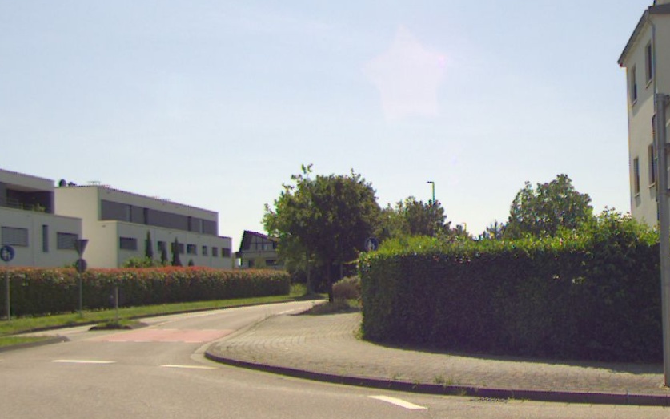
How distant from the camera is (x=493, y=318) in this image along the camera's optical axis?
572 inches

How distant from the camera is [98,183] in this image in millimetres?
67343

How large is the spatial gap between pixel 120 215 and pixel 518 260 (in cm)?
6025

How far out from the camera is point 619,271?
12.9 meters

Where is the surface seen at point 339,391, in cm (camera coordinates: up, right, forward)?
(-236, 8, 1065)

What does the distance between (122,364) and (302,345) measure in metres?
3.55

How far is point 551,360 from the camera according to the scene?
12.6 meters

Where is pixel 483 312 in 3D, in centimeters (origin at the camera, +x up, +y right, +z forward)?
(-190, 283, 1474)

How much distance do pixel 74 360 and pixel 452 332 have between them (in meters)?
7.45

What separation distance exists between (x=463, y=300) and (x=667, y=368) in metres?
4.57

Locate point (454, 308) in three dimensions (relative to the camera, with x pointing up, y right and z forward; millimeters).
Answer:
(-1863, 2360, 15358)

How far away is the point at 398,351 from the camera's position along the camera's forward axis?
14689 millimetres

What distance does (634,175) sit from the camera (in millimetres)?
23257

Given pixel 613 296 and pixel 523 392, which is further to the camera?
pixel 613 296

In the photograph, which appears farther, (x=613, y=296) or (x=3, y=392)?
(x=613, y=296)

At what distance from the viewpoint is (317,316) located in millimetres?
27939

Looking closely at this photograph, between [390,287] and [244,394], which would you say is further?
[390,287]

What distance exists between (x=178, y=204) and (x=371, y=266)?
216 ft

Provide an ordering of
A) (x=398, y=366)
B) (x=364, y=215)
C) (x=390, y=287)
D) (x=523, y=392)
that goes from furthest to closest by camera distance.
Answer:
(x=364, y=215), (x=390, y=287), (x=398, y=366), (x=523, y=392)

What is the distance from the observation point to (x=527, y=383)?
1030 centimetres

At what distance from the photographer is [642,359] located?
12.4m

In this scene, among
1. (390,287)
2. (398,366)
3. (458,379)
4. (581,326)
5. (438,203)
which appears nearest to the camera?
(458,379)

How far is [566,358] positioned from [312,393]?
476 centimetres
